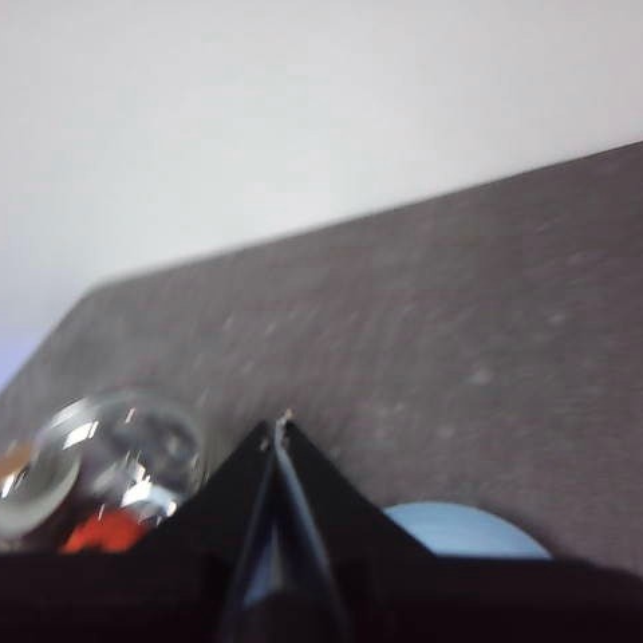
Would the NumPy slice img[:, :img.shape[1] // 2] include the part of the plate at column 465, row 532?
No
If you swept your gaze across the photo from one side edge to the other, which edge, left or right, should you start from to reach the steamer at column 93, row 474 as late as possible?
Right
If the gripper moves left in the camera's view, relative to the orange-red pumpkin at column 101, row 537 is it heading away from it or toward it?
Toward it
